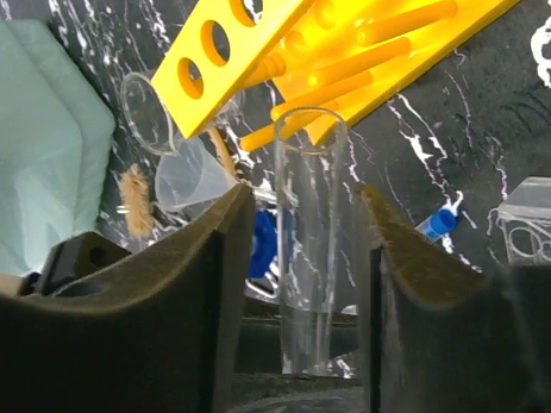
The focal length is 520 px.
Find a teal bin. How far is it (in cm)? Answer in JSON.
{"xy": [5, 118], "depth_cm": 46.0}
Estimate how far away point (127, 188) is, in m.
0.520
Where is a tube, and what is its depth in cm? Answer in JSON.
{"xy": [310, 160], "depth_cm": 13.8}
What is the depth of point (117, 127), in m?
0.546
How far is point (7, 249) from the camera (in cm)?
53.3
